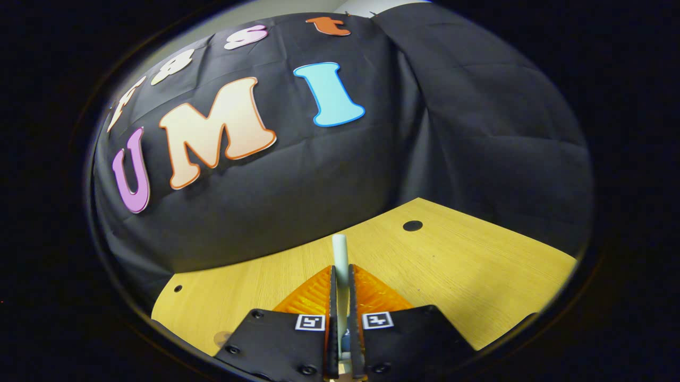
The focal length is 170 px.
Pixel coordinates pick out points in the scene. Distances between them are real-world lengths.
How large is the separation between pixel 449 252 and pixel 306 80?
2.107 ft

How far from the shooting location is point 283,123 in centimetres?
41.5

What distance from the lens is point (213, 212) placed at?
0.392m

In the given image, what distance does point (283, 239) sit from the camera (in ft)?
1.572

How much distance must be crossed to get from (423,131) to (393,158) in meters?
0.220

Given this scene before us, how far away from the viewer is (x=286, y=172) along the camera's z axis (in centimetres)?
44.2

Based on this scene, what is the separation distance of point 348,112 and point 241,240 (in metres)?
0.554

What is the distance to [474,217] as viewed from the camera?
344 millimetres

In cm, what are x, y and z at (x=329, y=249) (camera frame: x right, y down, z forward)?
(-3.2, 16.5, 43.2)

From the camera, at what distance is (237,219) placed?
0.421m

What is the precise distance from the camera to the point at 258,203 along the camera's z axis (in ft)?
1.423

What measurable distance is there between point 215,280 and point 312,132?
0.595m

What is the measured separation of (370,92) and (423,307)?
2.080 feet

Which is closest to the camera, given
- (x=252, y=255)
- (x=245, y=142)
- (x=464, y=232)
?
(x=464, y=232)

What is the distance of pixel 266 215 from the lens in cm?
44.7

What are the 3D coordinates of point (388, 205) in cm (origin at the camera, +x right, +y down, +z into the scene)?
(16.9, 4.0, 58.9)

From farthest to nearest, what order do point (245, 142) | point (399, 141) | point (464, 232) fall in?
1. point (399, 141)
2. point (245, 142)
3. point (464, 232)

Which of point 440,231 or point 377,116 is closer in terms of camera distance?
point 440,231

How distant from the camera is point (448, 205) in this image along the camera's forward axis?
702mm

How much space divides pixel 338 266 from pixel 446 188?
0.750m

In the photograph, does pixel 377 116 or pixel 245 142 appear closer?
pixel 245 142

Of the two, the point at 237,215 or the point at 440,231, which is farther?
the point at 237,215

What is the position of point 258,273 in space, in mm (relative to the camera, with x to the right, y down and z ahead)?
(-223, 242, 377)
